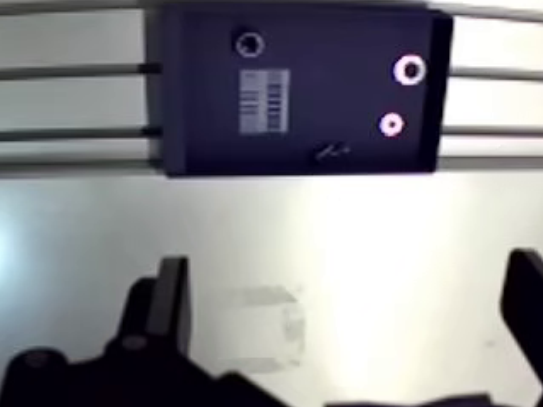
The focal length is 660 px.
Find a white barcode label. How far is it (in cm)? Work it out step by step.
Pixel: (264, 84)
Edge pixels: (264, 70), (264, 133)
Apparent size = 133 - 70 = 63 px
Physical size ≈ 4.8 cm
Distance = focal length × physical size / apparent size = 660 × 4.8 / 63 = 50.3 cm
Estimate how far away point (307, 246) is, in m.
0.54
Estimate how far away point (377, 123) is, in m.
0.50
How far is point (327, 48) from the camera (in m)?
0.47
